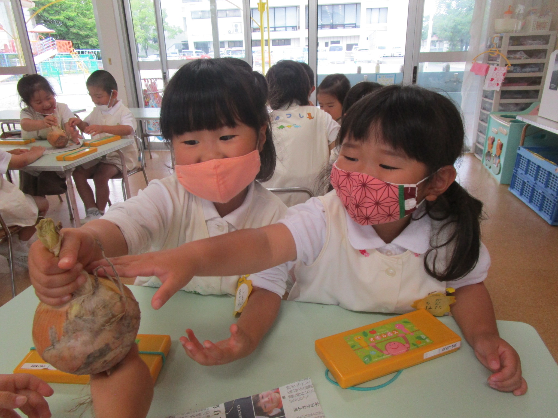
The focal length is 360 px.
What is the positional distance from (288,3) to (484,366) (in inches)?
221

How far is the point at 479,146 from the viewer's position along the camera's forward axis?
16.3ft

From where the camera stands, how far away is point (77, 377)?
70 centimetres

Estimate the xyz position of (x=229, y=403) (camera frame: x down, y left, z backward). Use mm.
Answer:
(354, 89, -654)

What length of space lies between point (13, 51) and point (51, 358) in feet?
22.6

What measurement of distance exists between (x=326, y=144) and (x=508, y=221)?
1.93 metres

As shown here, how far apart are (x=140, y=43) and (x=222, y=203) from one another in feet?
18.0

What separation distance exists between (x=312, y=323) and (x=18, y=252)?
2427 mm

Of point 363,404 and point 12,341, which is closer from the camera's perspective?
point 363,404

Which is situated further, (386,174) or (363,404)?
(386,174)

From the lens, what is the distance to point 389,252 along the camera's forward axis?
963 millimetres

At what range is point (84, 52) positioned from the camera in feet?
20.8

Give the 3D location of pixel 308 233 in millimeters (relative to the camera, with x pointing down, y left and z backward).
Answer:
(62, -77, -925)

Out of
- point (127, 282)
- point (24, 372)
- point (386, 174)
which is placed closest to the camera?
point (24, 372)

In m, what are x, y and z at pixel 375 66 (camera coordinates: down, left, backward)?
(-2.12, -1.44, -5.38)

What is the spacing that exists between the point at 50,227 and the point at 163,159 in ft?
16.7

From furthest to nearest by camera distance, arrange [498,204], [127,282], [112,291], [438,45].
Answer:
[438,45]
[498,204]
[127,282]
[112,291]

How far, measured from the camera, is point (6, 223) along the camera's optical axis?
2000 millimetres

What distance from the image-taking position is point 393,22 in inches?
202

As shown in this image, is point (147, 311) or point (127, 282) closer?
point (147, 311)

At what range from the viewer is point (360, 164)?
3.00 ft

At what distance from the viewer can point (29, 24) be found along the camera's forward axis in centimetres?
569

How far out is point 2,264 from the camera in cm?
262
